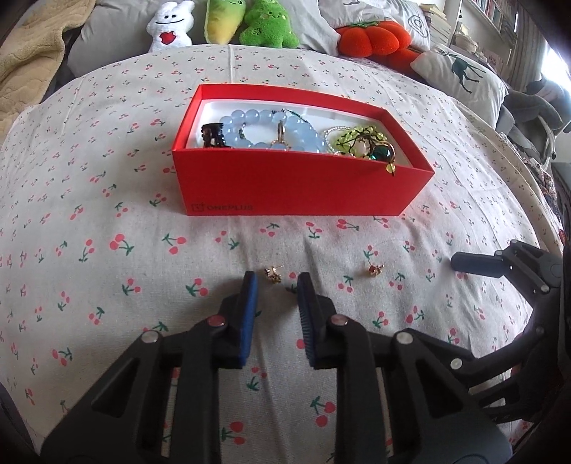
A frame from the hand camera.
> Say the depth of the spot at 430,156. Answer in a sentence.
The spot at 430,156 has a depth from the camera of 237 millimetres.
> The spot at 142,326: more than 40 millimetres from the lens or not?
Yep.
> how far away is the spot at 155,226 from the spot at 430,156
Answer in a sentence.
The actual distance between the spot at 430,156 and the spot at 155,226 is close to 324 millimetres.
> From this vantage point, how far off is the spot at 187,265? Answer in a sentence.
Measured from the camera, the spot at 187,265 is 116 millimetres away.
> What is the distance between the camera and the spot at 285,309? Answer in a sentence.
From the viewpoint of this photo, the spot at 285,309 is 113 millimetres away.
